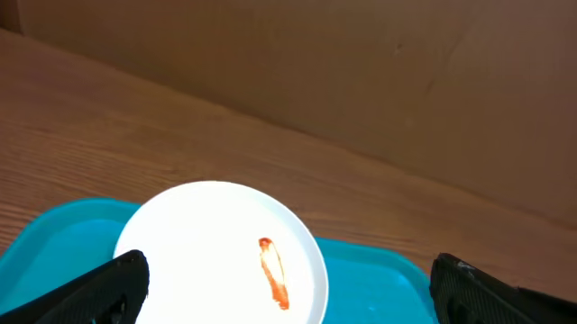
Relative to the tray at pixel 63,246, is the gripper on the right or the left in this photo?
Right
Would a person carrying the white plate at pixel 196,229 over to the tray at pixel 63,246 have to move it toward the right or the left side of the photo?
Left
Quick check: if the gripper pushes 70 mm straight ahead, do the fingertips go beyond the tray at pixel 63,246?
No
